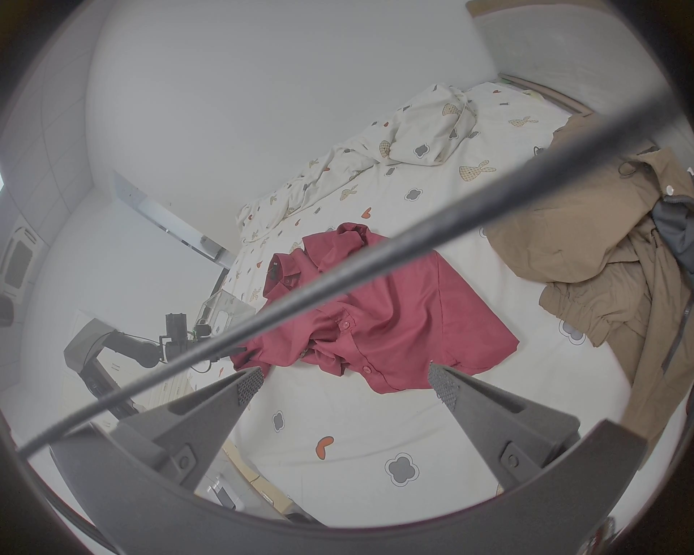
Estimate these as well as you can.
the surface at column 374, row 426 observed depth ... 23.0cm.
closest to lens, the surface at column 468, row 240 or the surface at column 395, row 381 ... The surface at column 395, row 381.
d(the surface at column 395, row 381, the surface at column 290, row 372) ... 26.4cm.
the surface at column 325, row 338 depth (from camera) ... 30.7cm.
